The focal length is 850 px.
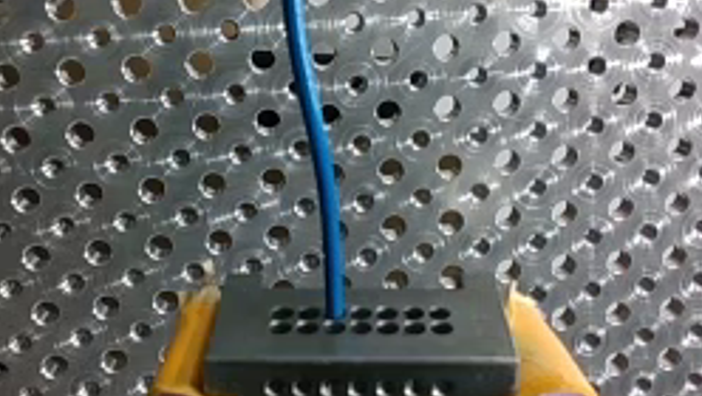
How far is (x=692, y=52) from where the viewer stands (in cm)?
28.7

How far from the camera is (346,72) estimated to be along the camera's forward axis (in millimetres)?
277

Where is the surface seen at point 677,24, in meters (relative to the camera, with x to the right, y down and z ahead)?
(0.108, -0.058, 0.284)

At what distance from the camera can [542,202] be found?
0.971 feet

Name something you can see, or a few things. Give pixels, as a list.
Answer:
- grey connector (360,346)
- blue cable (312,94)

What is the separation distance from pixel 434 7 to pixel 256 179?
0.266 feet

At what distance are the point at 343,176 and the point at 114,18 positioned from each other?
0.292 feet

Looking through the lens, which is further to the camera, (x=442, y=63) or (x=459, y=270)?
(x=459, y=270)

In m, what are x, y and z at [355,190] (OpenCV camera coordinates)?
(0.001, -0.002, 0.288)

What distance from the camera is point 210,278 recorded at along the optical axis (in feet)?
0.957

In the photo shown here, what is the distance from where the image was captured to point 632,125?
0.956ft

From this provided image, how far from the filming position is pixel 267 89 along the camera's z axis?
0.907 feet

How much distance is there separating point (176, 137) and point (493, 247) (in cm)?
11.5

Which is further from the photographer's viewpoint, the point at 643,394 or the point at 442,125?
the point at 643,394

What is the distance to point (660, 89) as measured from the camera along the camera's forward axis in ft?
0.948

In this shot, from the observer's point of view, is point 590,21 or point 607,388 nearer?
point 590,21

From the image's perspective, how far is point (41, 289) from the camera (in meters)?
0.287

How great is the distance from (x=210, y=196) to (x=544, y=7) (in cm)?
12.6
